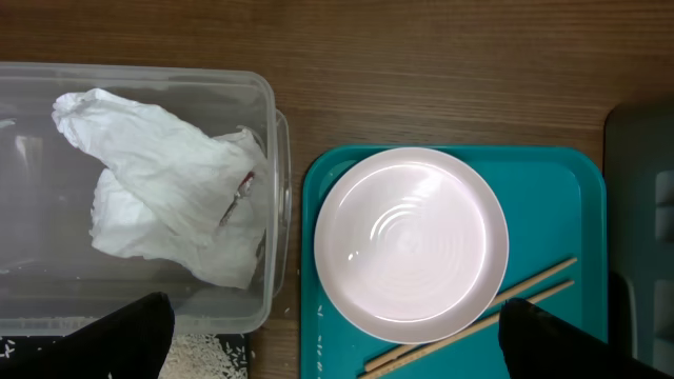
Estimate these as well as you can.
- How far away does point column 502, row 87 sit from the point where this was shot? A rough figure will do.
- The depth is 356 millimetres.
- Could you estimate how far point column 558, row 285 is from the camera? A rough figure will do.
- Estimated at 350 millimetres.
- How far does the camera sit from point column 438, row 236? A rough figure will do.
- It's about 342 millimetres away.
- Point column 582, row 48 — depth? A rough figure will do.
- Approximately 361 millimetres.
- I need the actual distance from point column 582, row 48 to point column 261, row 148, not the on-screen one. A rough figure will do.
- Just about 354 millimetres.
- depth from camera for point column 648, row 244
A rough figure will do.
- Point column 648, row 244 sits about 307 millimetres away.
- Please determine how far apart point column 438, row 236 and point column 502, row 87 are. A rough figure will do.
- I get 170 millimetres.
